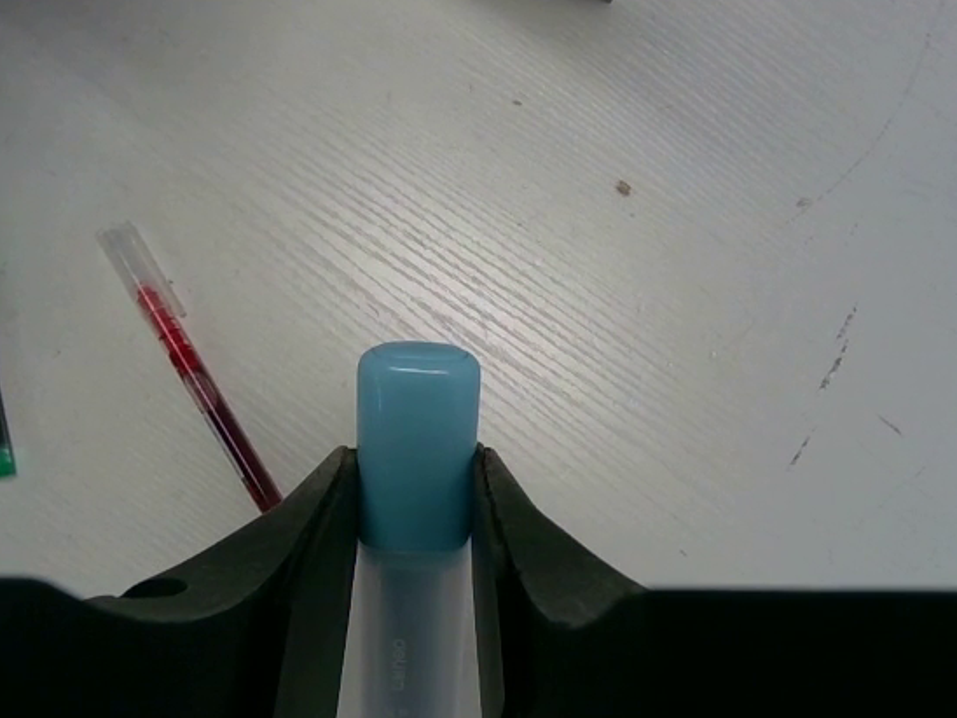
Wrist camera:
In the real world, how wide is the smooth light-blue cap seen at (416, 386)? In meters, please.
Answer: Approximately 0.023 meters.
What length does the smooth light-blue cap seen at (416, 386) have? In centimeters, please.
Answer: Approximately 4.2 centimeters.
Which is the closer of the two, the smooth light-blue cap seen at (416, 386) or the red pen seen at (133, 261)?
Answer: The smooth light-blue cap.
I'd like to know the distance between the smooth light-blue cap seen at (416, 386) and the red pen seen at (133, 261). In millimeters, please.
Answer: Approximately 197 millimeters.
